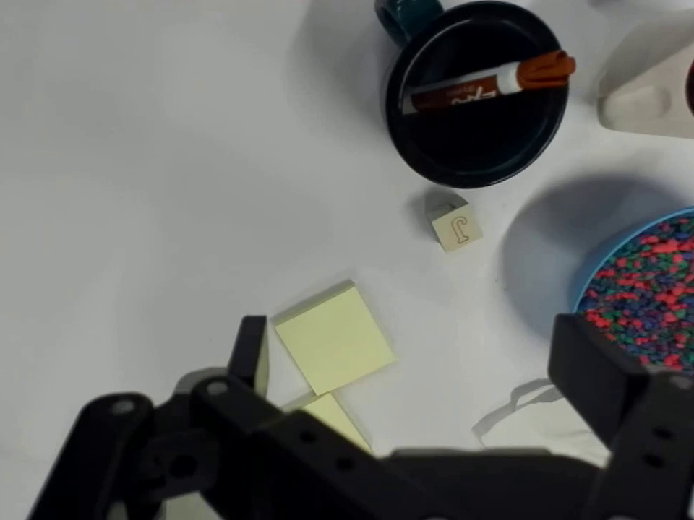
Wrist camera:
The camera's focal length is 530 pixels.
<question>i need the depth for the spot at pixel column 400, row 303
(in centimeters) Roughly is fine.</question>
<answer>The spot at pixel column 400, row 303 has a depth from the camera of 45 centimeters.</answer>
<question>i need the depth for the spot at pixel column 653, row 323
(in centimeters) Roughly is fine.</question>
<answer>The spot at pixel column 653, row 323 has a depth from the camera of 42 centimeters.</answer>
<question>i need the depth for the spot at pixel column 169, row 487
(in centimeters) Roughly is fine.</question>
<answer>The spot at pixel column 169, row 487 has a depth from the camera of 11 centimeters.</answer>
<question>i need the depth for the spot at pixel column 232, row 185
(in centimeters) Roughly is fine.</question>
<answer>The spot at pixel column 232, row 185 has a depth from the camera of 41 centimeters.</answer>
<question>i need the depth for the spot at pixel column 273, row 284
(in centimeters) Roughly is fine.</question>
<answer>The spot at pixel column 273, row 284 has a depth from the camera of 44 centimeters.</answer>
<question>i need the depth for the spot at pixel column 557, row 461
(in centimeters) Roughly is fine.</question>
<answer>The spot at pixel column 557, row 461 has a depth from the camera of 10 centimeters.</answer>
